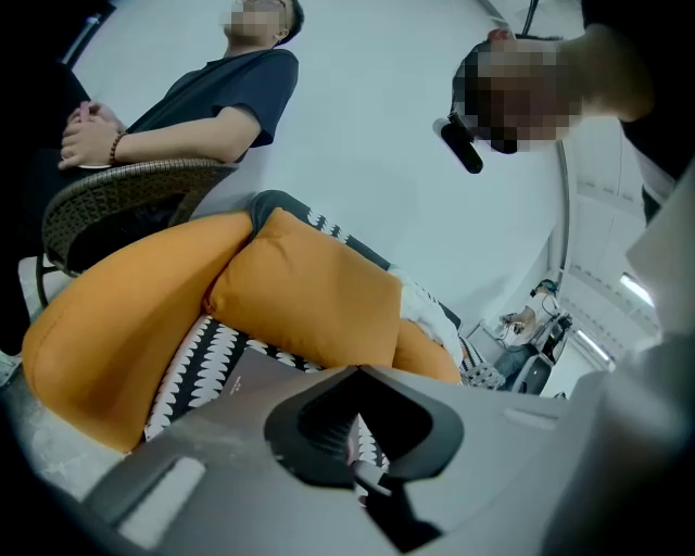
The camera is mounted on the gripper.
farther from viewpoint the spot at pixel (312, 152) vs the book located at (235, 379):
the spot at pixel (312, 152)
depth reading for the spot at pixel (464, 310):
114.4 cm
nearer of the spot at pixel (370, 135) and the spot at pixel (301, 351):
the spot at pixel (301, 351)
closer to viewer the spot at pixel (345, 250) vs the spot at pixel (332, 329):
the spot at pixel (332, 329)
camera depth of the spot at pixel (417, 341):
50.5 cm
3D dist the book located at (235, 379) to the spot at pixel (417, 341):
50.2 cm
